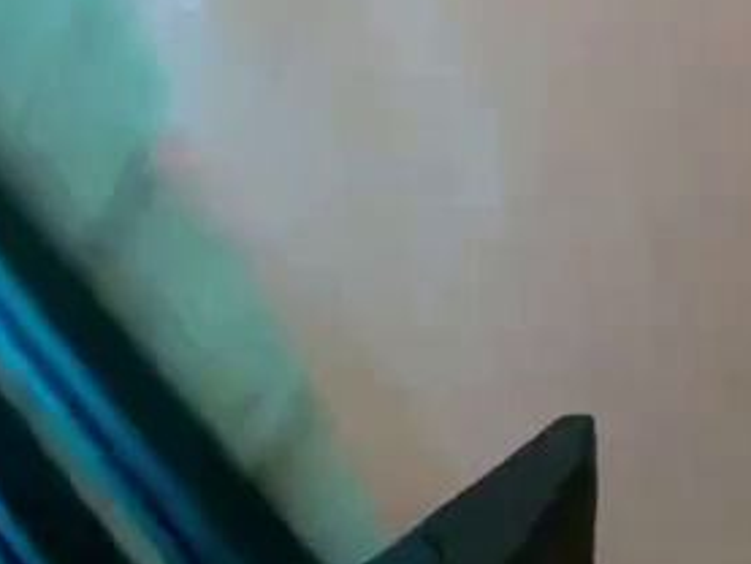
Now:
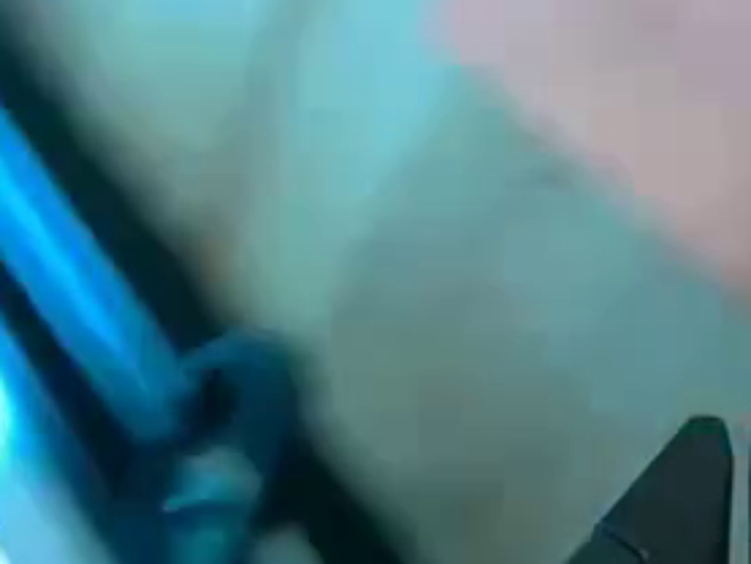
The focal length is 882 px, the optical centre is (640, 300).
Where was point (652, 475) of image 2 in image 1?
on the gripper
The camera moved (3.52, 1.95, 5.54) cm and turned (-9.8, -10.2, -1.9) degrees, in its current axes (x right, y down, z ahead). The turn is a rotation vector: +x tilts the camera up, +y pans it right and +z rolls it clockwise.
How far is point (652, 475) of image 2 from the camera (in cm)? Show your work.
Same point in image 1: it moves with the camera, so can't triangulate
Depth by eye ≈ 8.5 cm
